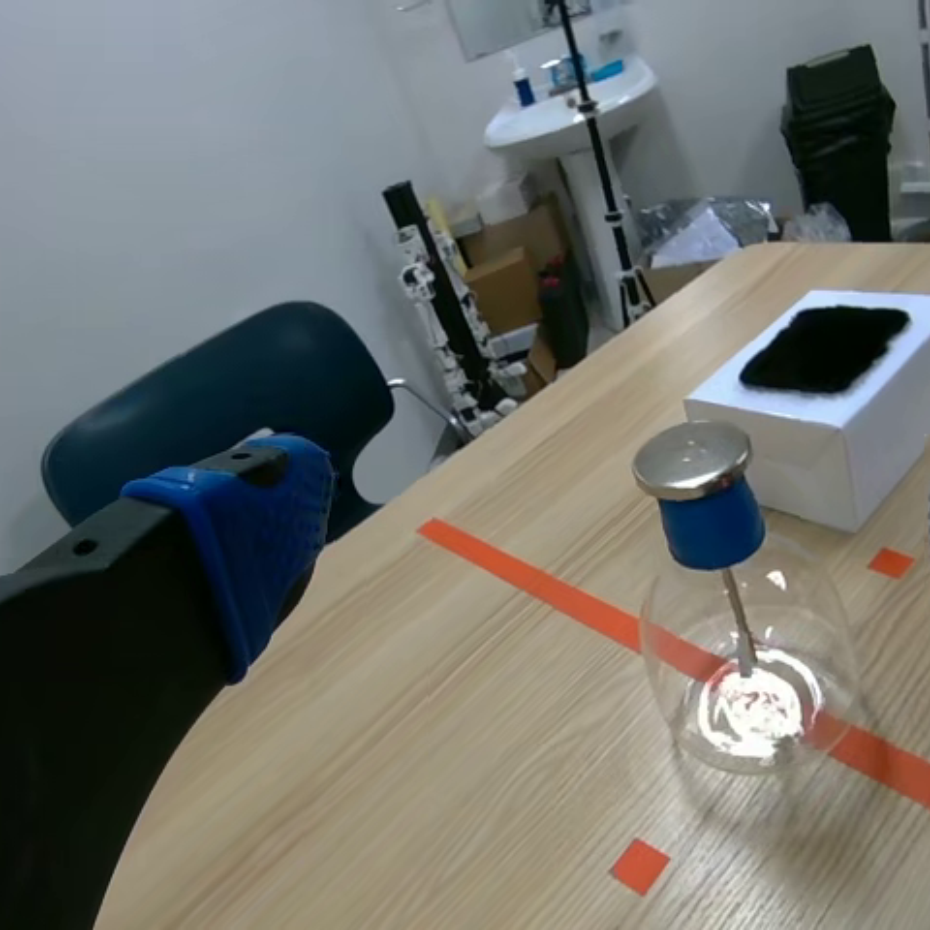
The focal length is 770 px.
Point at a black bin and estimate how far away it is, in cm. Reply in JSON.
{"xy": [841, 117], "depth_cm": 214.6}
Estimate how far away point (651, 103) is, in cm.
227.6
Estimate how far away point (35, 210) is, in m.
1.17
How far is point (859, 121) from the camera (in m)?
2.15
